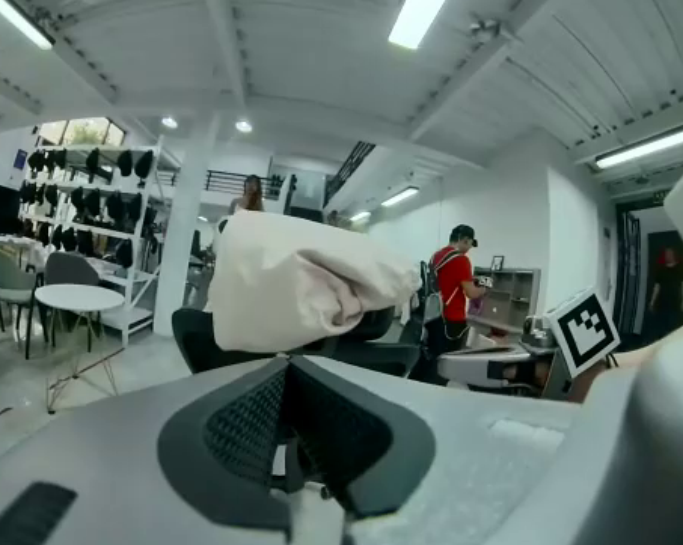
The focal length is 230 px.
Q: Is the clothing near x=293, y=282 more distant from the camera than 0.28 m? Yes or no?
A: No
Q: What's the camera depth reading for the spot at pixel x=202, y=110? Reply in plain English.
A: That's 1.88 m.
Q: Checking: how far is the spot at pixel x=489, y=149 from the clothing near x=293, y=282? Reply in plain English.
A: Looks like 3.59 m.
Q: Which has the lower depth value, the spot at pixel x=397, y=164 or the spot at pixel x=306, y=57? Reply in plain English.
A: The nearer one is the spot at pixel x=306, y=57.
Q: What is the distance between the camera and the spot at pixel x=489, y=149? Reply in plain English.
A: About 2.66 m.
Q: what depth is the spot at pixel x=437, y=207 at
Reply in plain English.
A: The depth is 3.62 m.
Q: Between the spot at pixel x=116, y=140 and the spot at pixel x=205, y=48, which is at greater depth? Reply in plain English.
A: The spot at pixel x=116, y=140 is deeper.
